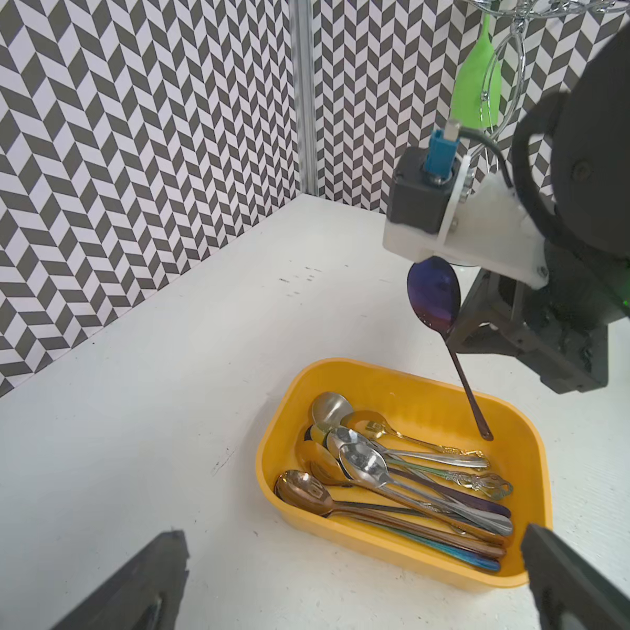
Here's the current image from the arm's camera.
Say the depth of the spoon at column 433, row 297. (in centimeters)

24.2 centimeters

gripper pushed 52 centimeters where it points... still short of the storage box at column 402, row 392? (Y/N)

N

Left/right offset of the spoon at column 433, row 297 with respect to the end effector (centimeters)?

right by 7.2 centimeters

